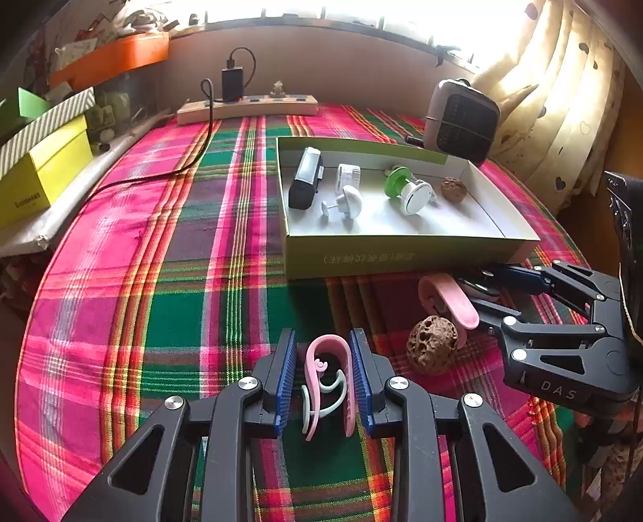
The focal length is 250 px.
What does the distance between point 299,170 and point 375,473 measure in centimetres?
20.4

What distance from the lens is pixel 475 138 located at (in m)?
0.28

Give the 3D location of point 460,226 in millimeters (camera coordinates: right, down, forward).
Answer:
(137, -46, 215)

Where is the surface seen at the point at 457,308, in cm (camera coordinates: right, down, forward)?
(7.8, 2.0, 12.6)

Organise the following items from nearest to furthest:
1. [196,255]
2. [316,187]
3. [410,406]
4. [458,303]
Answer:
[410,406], [458,303], [196,255], [316,187]

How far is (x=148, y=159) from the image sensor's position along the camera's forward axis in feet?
0.78

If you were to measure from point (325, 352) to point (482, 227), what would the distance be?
8.53 inches

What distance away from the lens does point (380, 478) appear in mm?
87

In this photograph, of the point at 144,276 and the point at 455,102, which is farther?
the point at 455,102

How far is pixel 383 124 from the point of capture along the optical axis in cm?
40.8

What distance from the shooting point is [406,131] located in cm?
40.3

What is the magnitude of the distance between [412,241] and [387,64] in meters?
0.57

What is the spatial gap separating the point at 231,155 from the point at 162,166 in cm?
8.5

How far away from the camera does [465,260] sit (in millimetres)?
169

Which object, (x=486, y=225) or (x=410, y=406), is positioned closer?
(x=410, y=406)

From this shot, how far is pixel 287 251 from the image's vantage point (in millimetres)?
130

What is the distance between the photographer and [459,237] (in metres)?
0.14

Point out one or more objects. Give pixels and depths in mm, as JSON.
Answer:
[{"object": "pink clip", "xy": [328, 378], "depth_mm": 118}]
